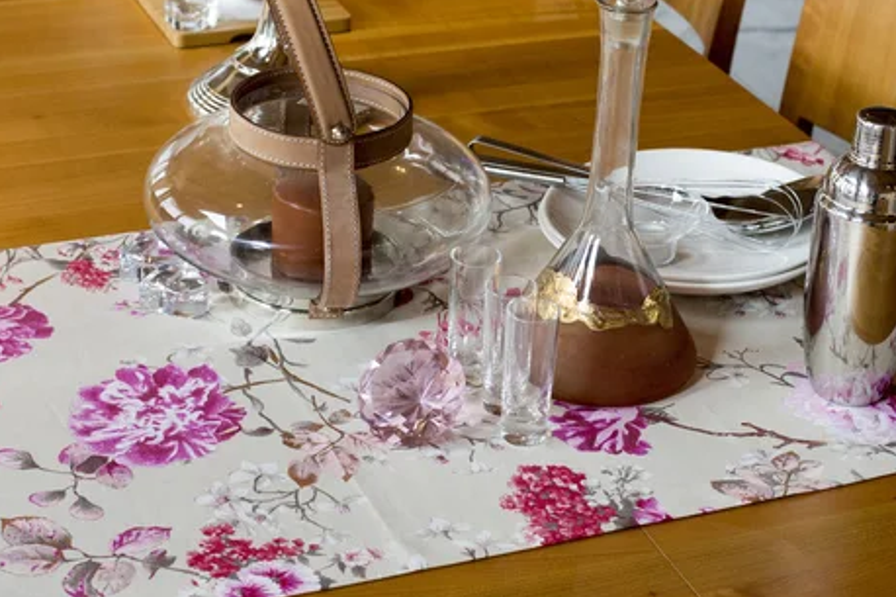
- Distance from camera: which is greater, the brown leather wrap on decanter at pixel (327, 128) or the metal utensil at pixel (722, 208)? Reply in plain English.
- The metal utensil is further away.
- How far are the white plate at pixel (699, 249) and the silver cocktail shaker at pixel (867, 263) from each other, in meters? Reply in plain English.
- Straight line: 0.26 m.
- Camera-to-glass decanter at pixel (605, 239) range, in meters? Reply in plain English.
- The glass decanter at pixel (605, 239) sits about 1.80 m away.
